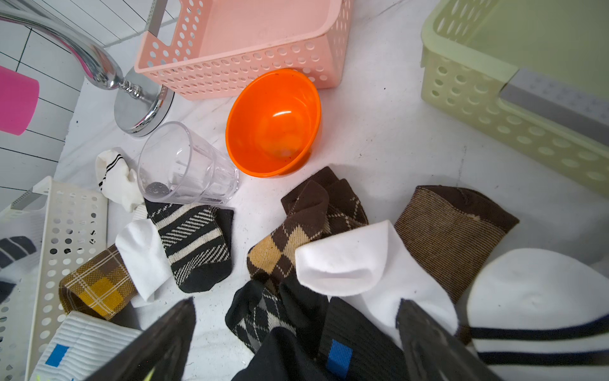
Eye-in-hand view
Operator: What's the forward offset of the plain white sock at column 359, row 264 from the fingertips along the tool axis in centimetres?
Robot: 6.2 cm.
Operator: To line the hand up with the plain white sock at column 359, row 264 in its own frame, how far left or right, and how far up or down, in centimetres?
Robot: 4.8 cm right / 3.4 cm down.
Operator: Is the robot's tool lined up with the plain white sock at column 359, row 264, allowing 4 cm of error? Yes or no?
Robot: No.
